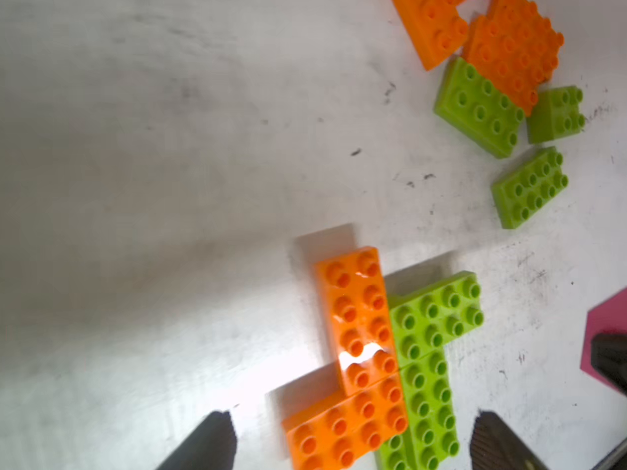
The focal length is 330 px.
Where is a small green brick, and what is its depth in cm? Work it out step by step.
Pixel: (440, 312)
Endpoints: (427, 286), (445, 343)
Apparent size = √((445 - 427)² + (343 - 286)²) = 60 px
Physical size ≈ 3.1 cm
Depth = focal length · physical size / apparent size = 330 · 3.1 / 60 = 17.1 cm
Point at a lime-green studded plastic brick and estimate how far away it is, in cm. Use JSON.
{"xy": [480, 111], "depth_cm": 20.0}
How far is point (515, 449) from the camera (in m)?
0.077
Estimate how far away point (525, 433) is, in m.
0.259
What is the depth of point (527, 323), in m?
0.251
